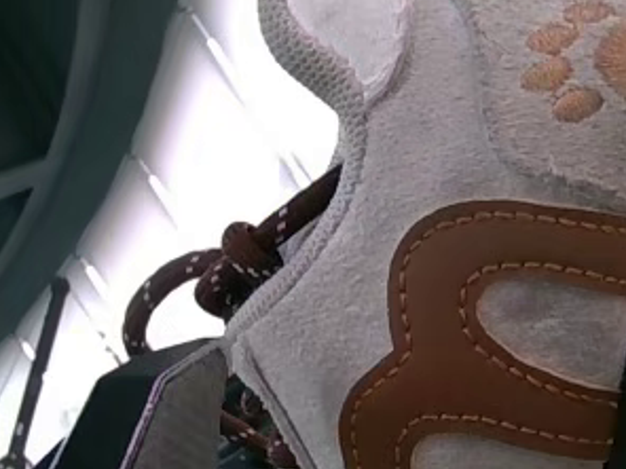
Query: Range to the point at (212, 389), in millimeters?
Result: 94 millimeters
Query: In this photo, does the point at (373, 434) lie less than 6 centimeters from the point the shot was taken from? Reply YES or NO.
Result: NO
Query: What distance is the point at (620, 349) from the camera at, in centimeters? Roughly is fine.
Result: 11 centimeters
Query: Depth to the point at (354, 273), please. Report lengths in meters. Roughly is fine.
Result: 0.11 meters
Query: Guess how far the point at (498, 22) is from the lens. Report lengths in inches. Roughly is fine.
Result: 4 inches
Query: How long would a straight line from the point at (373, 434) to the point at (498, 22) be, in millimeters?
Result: 57 millimeters
